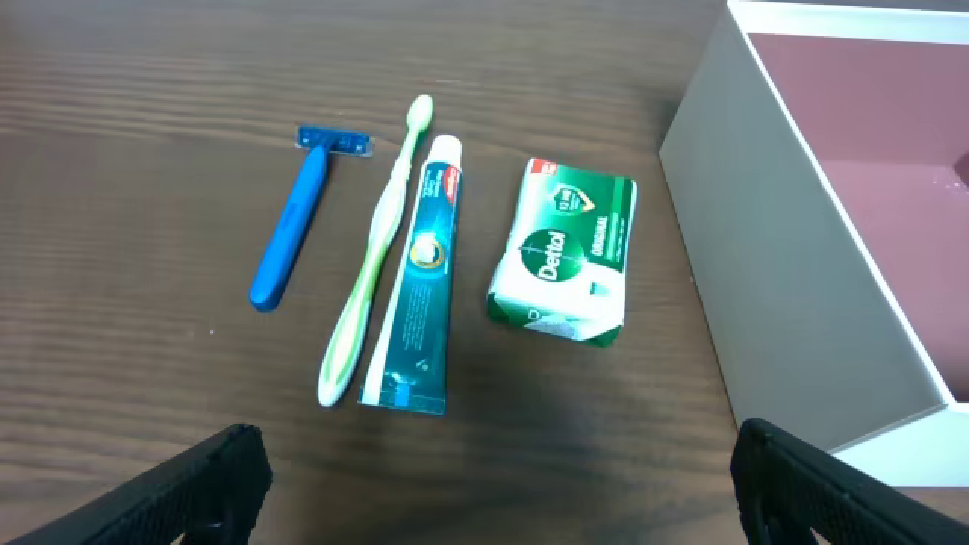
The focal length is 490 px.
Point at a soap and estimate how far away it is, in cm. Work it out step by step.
Pixel: (556, 289)
Edges: (509, 238), (625, 263)
Span in pixels = sqrt((625 - 509)^2 + (263 - 238)^2) = 119 px
True span ≈ 5.2 cm
Depth = focal length * true span / span in pixels = 490 * 5.2 / 119 = 21.4 cm
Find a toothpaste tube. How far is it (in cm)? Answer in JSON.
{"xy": [405, 373], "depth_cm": 19.9}
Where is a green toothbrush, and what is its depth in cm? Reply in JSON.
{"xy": [341, 356], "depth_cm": 20.2}
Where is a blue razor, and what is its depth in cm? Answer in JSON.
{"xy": [324, 141], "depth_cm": 27.4}
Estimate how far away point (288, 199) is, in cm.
25.9
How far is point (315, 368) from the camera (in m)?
0.207
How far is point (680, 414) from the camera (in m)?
0.206
